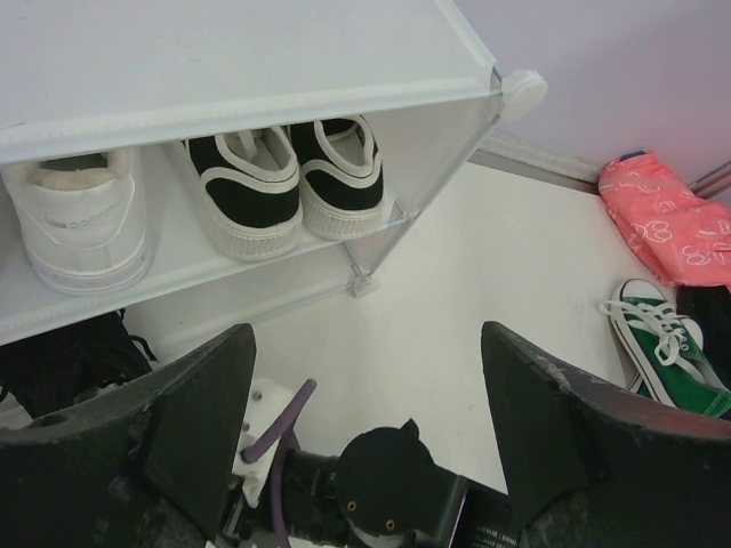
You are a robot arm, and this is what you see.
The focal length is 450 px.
> From this vantage point, how far off is the point at (368, 160)? Use a full sentence.
Measured from the camera, the point at (368, 160) is 350 mm away.
> Report the depth value at the white sneaker at (80, 223). Use a full sentence.
From the viewpoint of this photo, the white sneaker at (80, 223) is 241 mm away.
> Estimate depth: the point at (206, 159). Use a full sentence.
Along the camera's viewing axis, the point at (206, 159) is 308 mm out.
> Need depth of the point at (417, 341) from the camera. Use a full sentence.
The camera is separated from the point at (417, 341) by 558 mm.
> camera to the point at (42, 117) distance pls
Use a full sentence.
In this image, the depth of the point at (42, 117) is roughly 173 mm.
> So which is further, the point at (82, 449) or the point at (346, 21)? Use a full sentence.
For the point at (82, 449) versus the point at (346, 21), the deeper object is the point at (346, 21).
